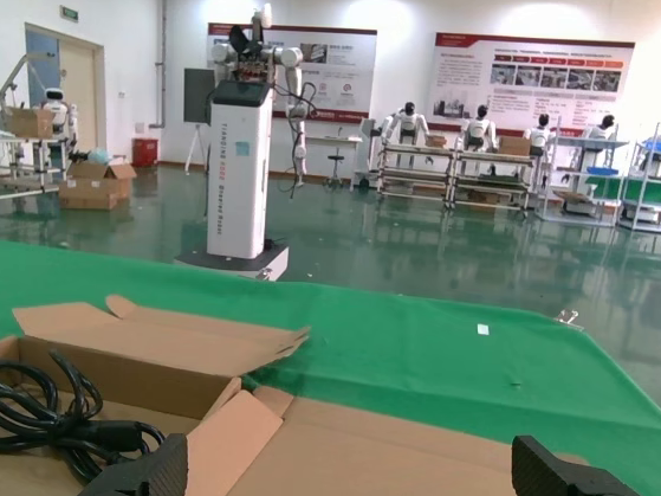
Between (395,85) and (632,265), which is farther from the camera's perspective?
(395,85)

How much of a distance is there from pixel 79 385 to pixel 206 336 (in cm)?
22.0

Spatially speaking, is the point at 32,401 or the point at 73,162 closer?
the point at 32,401

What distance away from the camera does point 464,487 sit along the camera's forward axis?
1.224 feet

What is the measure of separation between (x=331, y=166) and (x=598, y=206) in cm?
349.0

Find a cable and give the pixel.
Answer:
[17, 411]

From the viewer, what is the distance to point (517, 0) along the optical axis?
6.042 metres

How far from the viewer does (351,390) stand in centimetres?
51.5

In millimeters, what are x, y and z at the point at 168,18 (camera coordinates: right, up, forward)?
(-2404, 3403, 6783)

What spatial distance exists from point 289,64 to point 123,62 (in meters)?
4.904

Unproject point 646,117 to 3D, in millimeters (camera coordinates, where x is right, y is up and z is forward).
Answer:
(4013, 1654, 5990)

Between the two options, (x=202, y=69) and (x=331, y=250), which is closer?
(x=331, y=250)

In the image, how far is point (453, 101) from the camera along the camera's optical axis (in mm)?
6405

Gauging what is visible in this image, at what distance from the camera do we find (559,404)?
519 mm

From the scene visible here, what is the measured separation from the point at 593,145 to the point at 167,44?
6.040 m

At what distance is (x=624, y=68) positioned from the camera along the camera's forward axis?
19.533 ft

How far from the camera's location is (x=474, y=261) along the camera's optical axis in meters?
3.944

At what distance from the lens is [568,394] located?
0.540 metres
